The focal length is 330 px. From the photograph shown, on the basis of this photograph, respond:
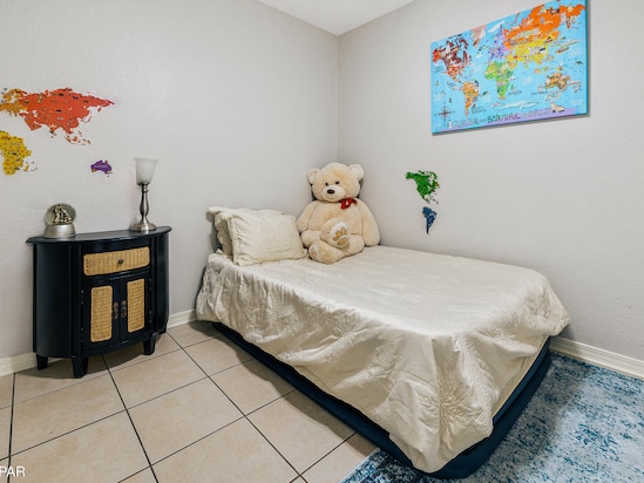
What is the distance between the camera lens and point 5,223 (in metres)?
1.75

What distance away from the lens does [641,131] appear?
1.77 m

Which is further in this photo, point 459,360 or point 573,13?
point 573,13

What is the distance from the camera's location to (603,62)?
6.05ft

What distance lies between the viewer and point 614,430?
1.45 metres

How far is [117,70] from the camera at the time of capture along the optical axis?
203 centimetres

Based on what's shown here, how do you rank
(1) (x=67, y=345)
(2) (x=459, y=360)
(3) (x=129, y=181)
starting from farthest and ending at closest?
1. (3) (x=129, y=181)
2. (1) (x=67, y=345)
3. (2) (x=459, y=360)

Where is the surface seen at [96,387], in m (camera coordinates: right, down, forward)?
(-1.19, 0.77, 1.72)

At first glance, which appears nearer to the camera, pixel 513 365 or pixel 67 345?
pixel 513 365

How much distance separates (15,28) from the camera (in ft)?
5.59

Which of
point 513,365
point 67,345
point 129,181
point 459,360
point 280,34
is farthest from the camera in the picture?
point 280,34

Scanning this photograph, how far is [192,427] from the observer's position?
1.44 m

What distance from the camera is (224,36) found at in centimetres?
246

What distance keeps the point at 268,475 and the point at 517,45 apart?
8.69 feet

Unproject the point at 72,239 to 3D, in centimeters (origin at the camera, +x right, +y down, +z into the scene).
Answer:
(-132, -1, 172)

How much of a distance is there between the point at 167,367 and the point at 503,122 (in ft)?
8.50

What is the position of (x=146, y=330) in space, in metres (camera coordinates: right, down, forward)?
(-1.07, 0.54, 1.99)

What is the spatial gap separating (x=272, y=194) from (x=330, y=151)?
0.80 meters

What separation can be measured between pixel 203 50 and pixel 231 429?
2411mm

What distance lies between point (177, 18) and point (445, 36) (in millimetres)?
1858

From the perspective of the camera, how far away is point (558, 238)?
2.06 metres

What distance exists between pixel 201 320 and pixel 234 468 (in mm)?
1388

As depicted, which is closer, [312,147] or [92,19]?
[92,19]
